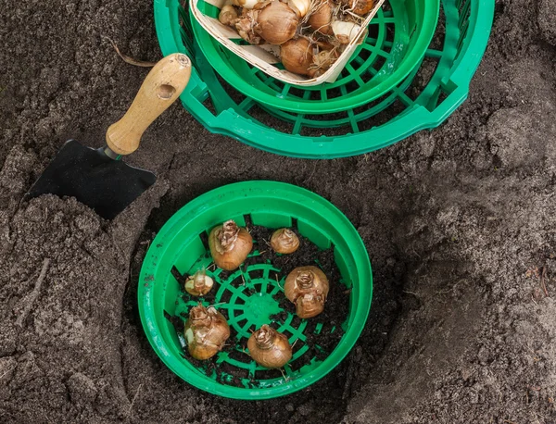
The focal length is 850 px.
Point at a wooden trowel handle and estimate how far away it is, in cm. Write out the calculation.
Location: (150, 102)
Opposite edges: (113, 150), (185, 56)
Size in pixels = sqrt((185 - 113)^2 + (150 - 56)^2) = 118 px
True size ≈ 10.0 cm
Depth = focal length * true size / size in pixels = 850 * 10.0 / 118 = 72.0 cm
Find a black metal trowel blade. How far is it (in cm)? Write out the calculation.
Location: (93, 180)
Opposite edges: (43, 172), (148, 187)
Size in pixels = sqrt((148 - 43)^2 + (187 - 172)^2) = 106 px
True size ≈ 10.1 cm
Depth = focal length * true size / size in pixels = 850 * 10.1 / 106 = 81.0 cm
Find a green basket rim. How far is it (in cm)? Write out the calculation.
Location: (211, 205)
Opposite edges: (139, 308), (367, 258)
Size in pixels = sqrt((367 - 139)^2 + (308 - 258)^2) = 233 px
True size ≈ 23.4 cm
Depth = focal length * true size / size in pixels = 850 * 23.4 / 233 = 85.4 cm
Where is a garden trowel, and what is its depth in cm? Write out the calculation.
Location: (120, 141)
Opposite edges: (74, 196), (189, 61)
Size in pixels = sqrt((189 - 74)^2 + (196 - 61)^2) = 177 px
True size ≈ 16.6 cm
Depth = focal length * true size / size in pixels = 850 * 16.6 / 177 = 79.7 cm
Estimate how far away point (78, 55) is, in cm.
82.9
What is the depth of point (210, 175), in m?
0.876
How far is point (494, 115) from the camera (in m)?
0.829
